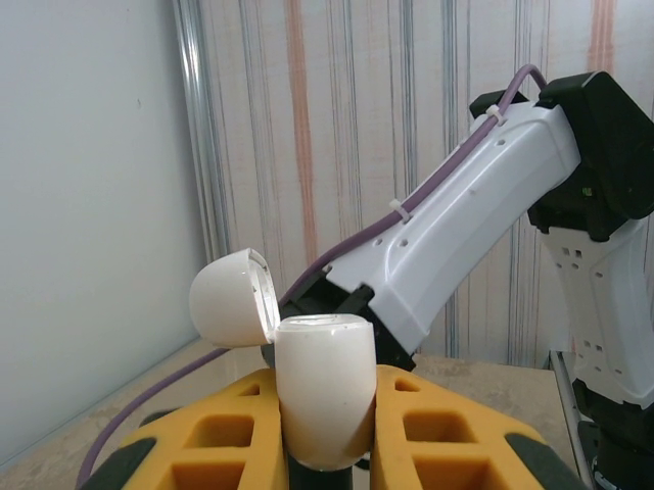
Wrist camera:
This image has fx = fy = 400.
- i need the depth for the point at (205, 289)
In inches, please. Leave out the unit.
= 3.4
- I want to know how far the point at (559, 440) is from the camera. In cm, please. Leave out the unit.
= 51.7
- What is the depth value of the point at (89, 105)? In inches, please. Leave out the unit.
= 28.9
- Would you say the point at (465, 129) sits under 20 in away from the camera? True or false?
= False
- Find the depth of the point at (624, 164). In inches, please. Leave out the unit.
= 10.4
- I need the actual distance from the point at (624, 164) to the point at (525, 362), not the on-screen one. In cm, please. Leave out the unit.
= 59.7
